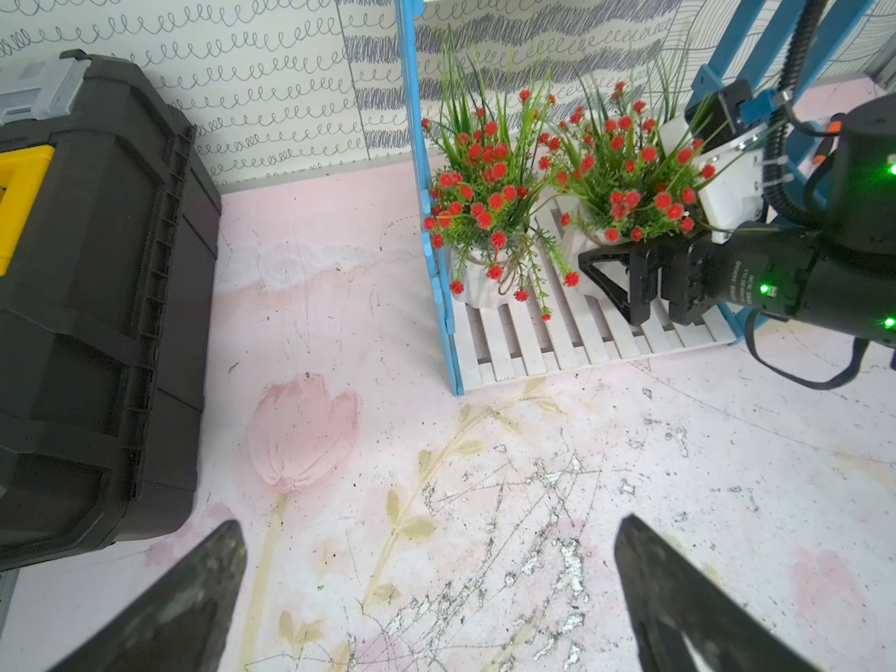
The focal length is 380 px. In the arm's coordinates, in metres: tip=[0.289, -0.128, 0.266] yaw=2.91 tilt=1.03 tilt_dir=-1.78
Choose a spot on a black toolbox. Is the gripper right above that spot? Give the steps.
Black toolbox: at (63, 348)
Going straight down, the gripper lands at: (448, 566)
Offset right in the picture ≈ -0.236 m
Offset up in the picture ≈ 0.109 m
Picture right, in the arm's axes = (cos(yaw), sin(yaw)) = (cos(2.91), sin(2.91)) = (-0.973, 0.230)
Picture up, in the arm's axes = (-sin(yaw), cos(yaw)) = (-0.230, -0.973)
Move = offset right × picture right + offset up × picture up = -0.236 × (-0.973, 0.230) + 0.109 × (-0.230, -0.973) = (0.205, -0.160) m
Goal = tip + move = (0.289, -0.128) + (0.205, -0.160) = (0.494, -0.288) m
Length of the move = √(0.205² + (-0.160)²) = 0.260 m
Lined up (within 0.02 m)? 0.260 ≥ 0.02, so no
